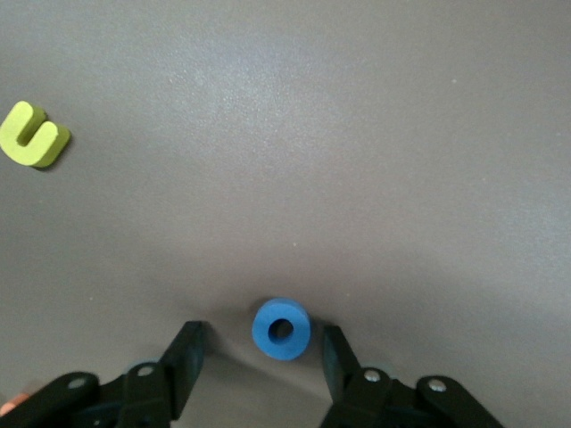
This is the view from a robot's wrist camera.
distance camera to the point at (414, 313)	152 mm
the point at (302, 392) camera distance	156 mm
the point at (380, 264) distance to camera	153 mm
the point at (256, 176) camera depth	155 mm
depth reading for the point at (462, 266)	150 mm
